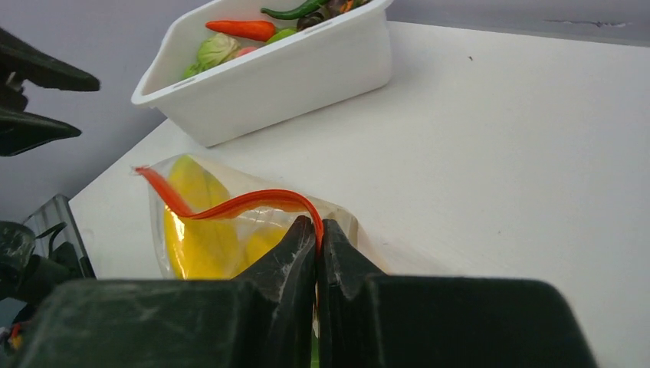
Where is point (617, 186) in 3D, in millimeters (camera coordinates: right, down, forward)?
(288, 4, 320)

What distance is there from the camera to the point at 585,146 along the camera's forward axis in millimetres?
356

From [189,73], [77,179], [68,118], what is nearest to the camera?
[189,73]

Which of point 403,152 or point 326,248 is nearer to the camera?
point 326,248

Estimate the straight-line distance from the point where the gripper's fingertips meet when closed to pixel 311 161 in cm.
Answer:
35.0

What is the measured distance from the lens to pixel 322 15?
665mm

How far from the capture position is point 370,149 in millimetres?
467

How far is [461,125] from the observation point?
0.435 metres

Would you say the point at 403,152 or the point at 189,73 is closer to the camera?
the point at 403,152

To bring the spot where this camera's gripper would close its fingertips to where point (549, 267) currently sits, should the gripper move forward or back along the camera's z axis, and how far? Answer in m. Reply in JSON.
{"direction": "forward", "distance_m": 0.149}

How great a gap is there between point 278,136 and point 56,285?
40.6cm

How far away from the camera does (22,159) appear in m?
0.653

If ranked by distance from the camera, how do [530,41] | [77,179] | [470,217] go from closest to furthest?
[470,217] → [530,41] → [77,179]

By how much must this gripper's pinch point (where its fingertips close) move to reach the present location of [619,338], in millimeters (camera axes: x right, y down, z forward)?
(232, 102, 104)

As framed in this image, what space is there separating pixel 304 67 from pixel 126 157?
0.480 meters

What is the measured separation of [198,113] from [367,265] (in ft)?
1.665

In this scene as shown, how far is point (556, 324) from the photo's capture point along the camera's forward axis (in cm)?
3.1

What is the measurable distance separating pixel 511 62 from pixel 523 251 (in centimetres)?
29.6

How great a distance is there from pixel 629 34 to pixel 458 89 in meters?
0.217

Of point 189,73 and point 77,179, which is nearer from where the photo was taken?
point 189,73

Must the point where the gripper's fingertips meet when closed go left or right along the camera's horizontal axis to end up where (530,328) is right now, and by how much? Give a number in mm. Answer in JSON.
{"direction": "right", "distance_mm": 22}

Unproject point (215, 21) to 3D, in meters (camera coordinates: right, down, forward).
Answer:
(-0.223, -0.337, 0.687)

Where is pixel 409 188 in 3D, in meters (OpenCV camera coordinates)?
(0.107, 0.008, 0.404)

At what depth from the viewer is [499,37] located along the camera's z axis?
20.13 inches

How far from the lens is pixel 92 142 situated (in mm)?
711

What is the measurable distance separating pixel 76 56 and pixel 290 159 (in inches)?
19.37

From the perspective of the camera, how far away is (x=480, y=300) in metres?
0.033
